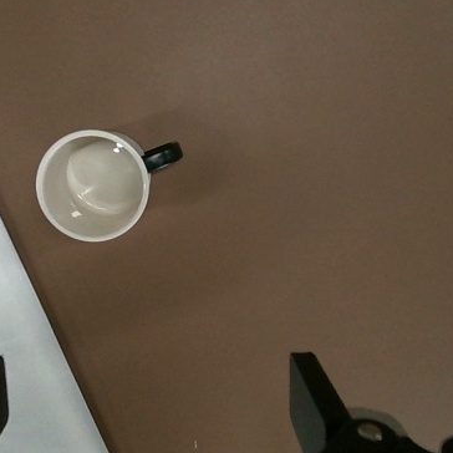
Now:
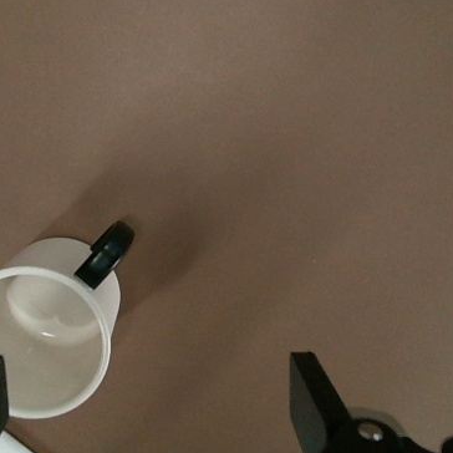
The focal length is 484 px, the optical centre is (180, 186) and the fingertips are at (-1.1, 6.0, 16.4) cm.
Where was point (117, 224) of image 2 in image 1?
[174, 144]
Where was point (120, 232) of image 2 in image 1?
[177, 147]
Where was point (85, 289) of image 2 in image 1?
[146, 168]
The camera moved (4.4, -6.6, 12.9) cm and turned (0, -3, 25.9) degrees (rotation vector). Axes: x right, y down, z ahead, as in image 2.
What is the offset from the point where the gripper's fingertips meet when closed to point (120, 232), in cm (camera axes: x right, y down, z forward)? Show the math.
In image 1: (177, 147)
Lens distortion: small
Without the rotation = (177, 147) rotated by (0, 3, -25.9) degrees = (185, 147)
Shift in y = 147 - 232 = -85 px
Pixels from centre = 147 - 186 = -39 px
Depth = (focal length * move down - pixels from centre * move ahead) / shift = (484 * (-6.6) - (-39) * 12.9) / (-85) = (-3194.4 - (-503.1)) / (-85) = -2691.3 / (-85) = 31.7 cm
Right of the camera = (x - centre x) * depth / focal length = (120 - 180) * 31.7 / 484 = -3.9 cm
Down from the camera = (y - centre y) * depth / focal length = (232 - 186) * 31.7 / 484 = 3.0 cm
From the fingertips = (right, down, depth) - fingertips = (-3.9, 3.0, 31.7) - (-1.1, 6.0, 16.4) = (-2.8, -3.0, 15.3) cm
Between the fingers? no
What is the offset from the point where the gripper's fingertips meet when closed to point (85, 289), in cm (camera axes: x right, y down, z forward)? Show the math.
In image 1: (146, 168)
Lens distortion: small
Without the rotation = (146, 168) rotated by (0, 3, -25.9) degrees = (166, 179)
Shift in y = 179 - 289 = -110 px
Pixels from centre = 179 - 186 = -7 px
Depth = (focal length * move down - pixels from centre * move ahead) / shift = (484 * (-6.6) - (-7) * 12.9) / (-110) = (-3194.4 - (-90.3)) / (-110) = -3104.1 / (-110) = 28.2 cm
Right of the camera = (x - centre x) * depth / focal length = (85 - 180) * 28.2 / 484 = -5.5 cm
Down from the camera = (y - centre y) * depth / focal length = (289 - 186) * 28.2 / 484 = 6.0 cm
From the fingertips = (right, down, depth) - fingertips = (-5.5, 6.0, 28.2) - (-1.1, 6.0, 16.4) = (-4.4, 0.0, 11.8) cm
Between the fingers? no
